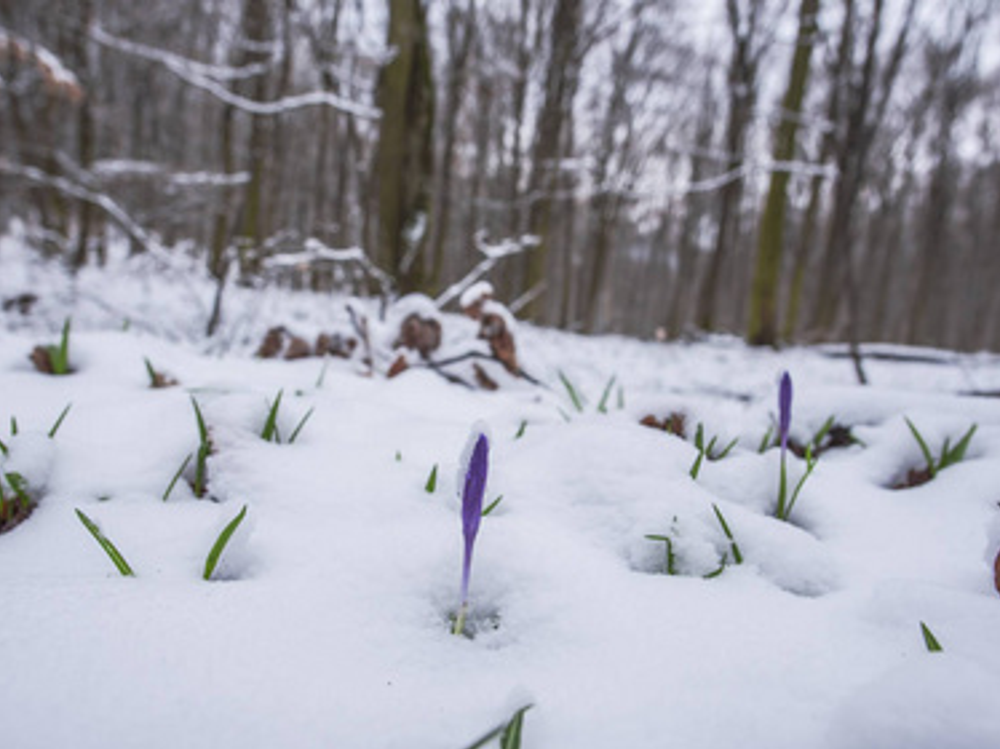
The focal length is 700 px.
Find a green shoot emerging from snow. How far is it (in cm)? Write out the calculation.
Location: (201, 453)
Edges: (193, 397), (201, 496)
Size in pixels = sqrt((201 - 193)**2 + (496 - 397)**2) = 99 px
True size ~ 5.3 cm
Depth = focal length * true size / size in pixels = 700 * 5.3 / 99 = 37.5 cm
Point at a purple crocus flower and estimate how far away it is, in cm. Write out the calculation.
Location: (471, 509)
Edges: (461, 632), (479, 429)
Size in pixels = sqrt((479 - 461)**2 + (632 - 429)**2) = 204 px
True size ~ 7.9 cm
Depth = focal length * true size / size in pixels = 700 * 7.9 / 204 = 27.1 cm
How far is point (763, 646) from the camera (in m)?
0.266
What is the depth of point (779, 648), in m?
0.264
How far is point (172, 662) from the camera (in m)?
0.238
